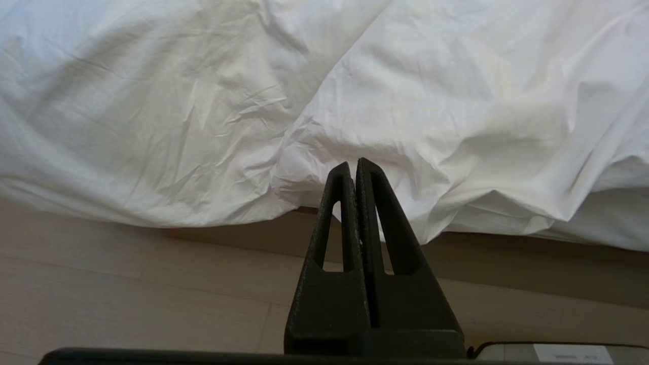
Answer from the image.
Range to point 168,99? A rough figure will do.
around 42 cm

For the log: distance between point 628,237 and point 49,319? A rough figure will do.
around 113 cm

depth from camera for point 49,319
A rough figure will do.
around 76 cm

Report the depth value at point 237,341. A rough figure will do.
around 72 cm

